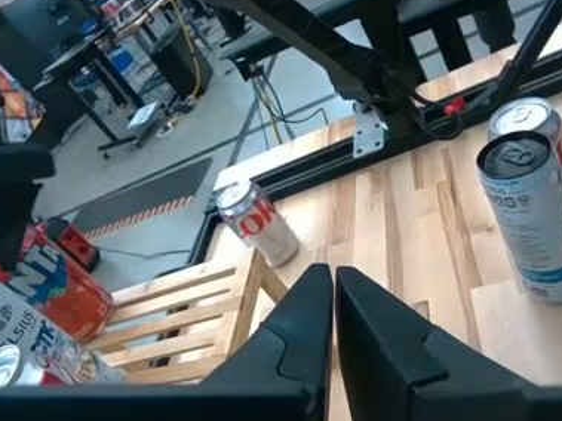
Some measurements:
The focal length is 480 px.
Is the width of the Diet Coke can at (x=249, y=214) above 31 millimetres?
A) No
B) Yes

B

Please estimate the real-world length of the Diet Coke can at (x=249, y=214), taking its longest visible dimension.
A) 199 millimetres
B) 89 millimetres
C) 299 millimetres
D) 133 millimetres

D

